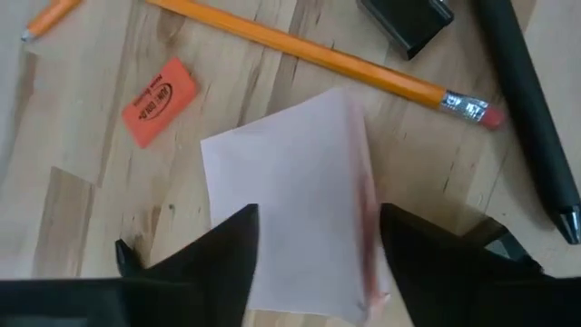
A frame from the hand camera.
Compared with the spot now at the image centre, does the red eraser at column 150, row 113 slip out of the picture later or earlier when the camera turns right?

Earlier

Which would a lidar pulse from the camera bounce back from later: the red eraser at column 150, row 113 or the pen at column 551, row 175?

The red eraser

Does the pen at column 551, row 175 appear somewhere other than left of the photo's centre?

Yes

Exchanging the red eraser at column 150, row 113 with the orange pencil at column 388, row 80, does the red eraser at column 150, row 113 travel toward the image's left or right side?

Right

Taking the top-left corner as the origin, which would have the maximum y pixel coordinate, the red eraser at column 150, row 113 or the pen at column 551, row 175?

The pen

